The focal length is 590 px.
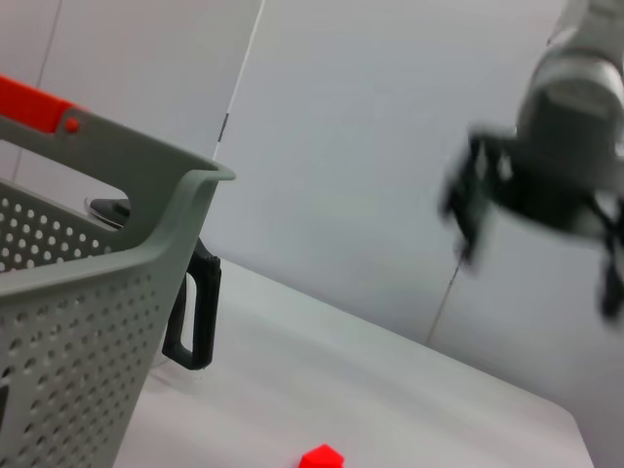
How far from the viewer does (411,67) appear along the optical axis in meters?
0.802

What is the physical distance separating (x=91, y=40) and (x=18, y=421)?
42.8 cm

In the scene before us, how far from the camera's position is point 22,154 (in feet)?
1.734

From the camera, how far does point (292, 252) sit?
878 mm

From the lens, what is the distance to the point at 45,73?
20.29 inches

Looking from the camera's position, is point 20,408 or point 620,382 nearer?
point 20,408

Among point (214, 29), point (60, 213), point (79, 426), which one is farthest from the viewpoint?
point (214, 29)

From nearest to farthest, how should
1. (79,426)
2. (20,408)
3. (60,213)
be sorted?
(20,408)
(79,426)
(60,213)

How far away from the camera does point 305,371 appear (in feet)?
1.968

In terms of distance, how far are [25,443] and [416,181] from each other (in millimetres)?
665

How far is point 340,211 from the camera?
0.851 metres

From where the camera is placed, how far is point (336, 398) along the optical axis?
56.6 centimetres

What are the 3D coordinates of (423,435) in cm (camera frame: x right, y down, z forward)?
(11.0, 18.4, 55.7)

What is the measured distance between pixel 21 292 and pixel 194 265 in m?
0.277

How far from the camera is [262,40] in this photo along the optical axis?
2.778 feet

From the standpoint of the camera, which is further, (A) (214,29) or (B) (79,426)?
(A) (214,29)

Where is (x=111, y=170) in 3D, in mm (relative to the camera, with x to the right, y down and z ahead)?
(-117, -41, 361)

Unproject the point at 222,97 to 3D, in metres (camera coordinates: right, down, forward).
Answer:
(-0.117, -0.198, 0.843)

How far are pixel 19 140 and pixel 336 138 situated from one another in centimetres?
51.9

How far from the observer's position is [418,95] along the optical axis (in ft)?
2.639

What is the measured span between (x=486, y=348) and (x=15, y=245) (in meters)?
0.635

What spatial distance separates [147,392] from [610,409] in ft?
2.052

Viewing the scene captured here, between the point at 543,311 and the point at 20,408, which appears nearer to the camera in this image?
the point at 20,408
